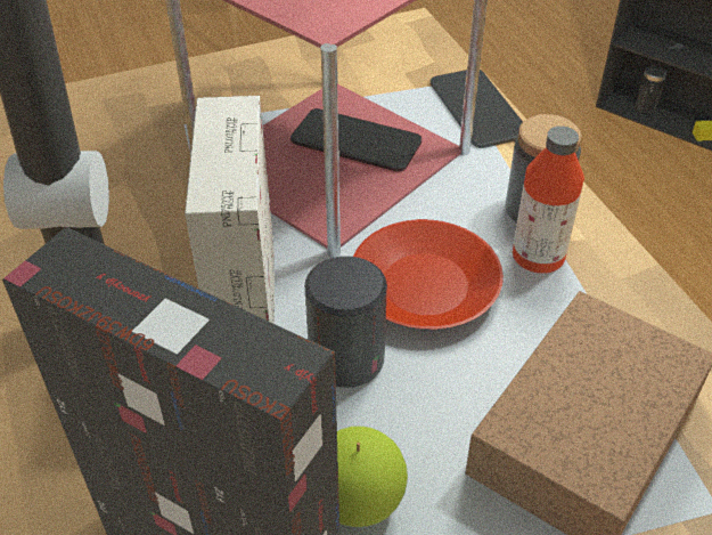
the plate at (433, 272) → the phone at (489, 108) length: 0.30m
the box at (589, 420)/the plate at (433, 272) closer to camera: The box
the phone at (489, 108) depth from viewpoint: 1.15m
